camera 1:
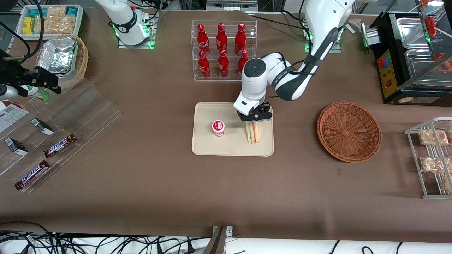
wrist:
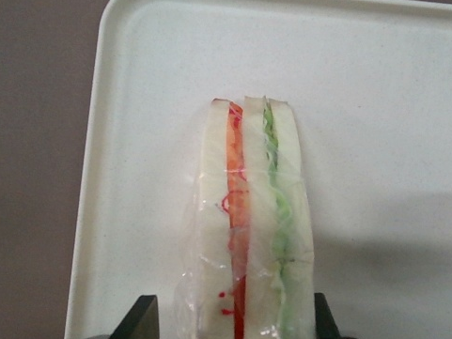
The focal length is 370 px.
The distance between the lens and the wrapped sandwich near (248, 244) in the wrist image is fourteen centimetres.
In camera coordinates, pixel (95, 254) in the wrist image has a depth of twenty-three centimetres.
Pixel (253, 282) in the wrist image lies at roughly twelve centimetres from the camera.
